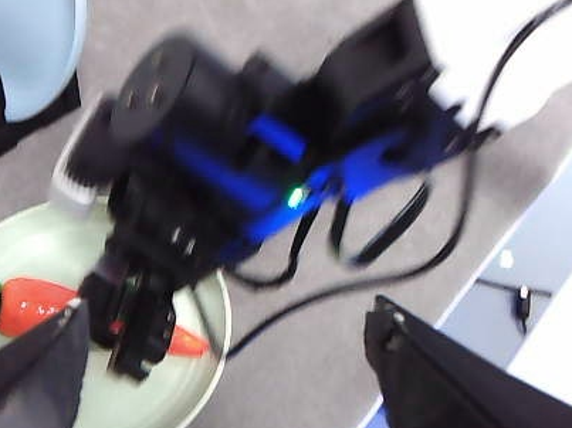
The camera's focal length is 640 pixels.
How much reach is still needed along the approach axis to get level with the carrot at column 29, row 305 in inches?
9.9 in
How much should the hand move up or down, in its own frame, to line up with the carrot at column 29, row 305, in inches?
5.7 in down
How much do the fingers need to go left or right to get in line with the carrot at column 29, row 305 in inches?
5.1 in to the left
